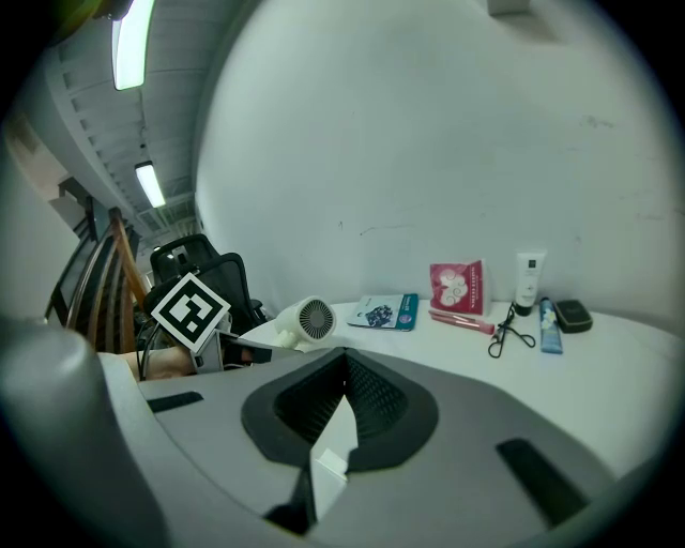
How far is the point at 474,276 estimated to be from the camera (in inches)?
9.84

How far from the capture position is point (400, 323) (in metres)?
0.30

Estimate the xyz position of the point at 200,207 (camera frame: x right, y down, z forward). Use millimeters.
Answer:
(-2153, -974, 1867)

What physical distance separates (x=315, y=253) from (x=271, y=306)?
0.81 meters

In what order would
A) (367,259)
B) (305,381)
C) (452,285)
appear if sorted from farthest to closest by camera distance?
(367,259) → (452,285) → (305,381)

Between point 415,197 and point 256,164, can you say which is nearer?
point 415,197

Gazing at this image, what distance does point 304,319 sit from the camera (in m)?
0.22

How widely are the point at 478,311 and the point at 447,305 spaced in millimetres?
60

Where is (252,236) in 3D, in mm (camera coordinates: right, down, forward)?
(-527, -205, 846)

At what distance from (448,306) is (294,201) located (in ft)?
1.72

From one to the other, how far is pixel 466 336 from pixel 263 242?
86.6 cm

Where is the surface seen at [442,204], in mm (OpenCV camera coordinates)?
(181, -122, 257)

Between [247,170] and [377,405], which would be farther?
[247,170]

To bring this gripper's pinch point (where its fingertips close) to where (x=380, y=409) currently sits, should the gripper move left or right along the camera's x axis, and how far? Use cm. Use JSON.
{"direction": "right", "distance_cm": 2.6}

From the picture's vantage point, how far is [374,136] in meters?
0.27

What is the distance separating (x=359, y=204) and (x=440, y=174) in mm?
187

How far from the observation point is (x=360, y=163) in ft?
1.04

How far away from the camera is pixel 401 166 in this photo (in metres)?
0.27

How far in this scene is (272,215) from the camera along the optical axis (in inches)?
24.61

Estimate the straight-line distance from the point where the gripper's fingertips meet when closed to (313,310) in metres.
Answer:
0.13

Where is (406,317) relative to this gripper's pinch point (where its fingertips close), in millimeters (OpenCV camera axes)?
(133, 39, 201)

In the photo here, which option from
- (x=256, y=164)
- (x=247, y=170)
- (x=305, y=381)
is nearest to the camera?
(x=305, y=381)

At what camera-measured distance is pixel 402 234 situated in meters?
0.33

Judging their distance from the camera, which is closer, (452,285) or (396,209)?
(452,285)

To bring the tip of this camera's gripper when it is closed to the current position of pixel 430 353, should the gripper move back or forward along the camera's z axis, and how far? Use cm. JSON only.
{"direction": "forward", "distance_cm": 11.6}

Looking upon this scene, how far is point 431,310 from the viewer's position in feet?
0.97

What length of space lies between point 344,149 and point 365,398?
0.43 meters
